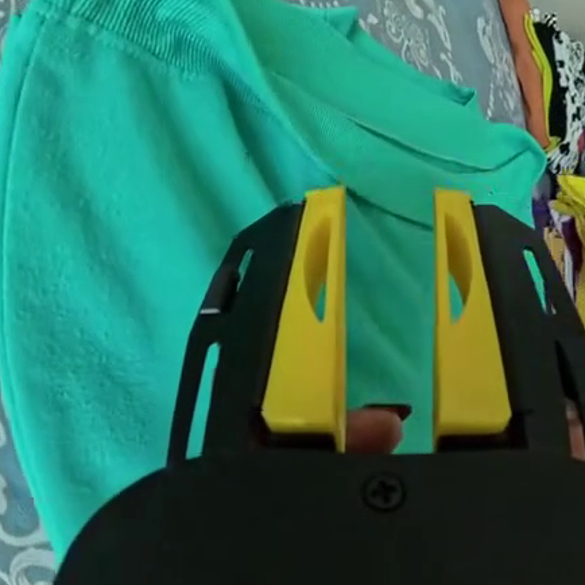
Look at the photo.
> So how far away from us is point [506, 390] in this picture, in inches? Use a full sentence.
Point [506, 390] lies at roughly 2.6 in from the camera.
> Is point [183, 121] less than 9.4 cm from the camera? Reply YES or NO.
NO
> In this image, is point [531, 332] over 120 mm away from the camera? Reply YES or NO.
NO
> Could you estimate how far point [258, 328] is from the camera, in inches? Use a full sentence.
Relative to the camera, point [258, 328] sits at a depth of 3.3 in.
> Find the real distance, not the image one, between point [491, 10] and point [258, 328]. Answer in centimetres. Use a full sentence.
The 3D distance between point [491, 10] and point [258, 328] comes to 91.0 cm.
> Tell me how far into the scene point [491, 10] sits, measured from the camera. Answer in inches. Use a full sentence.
The range from the camera to point [491, 10] is 23.3 in.
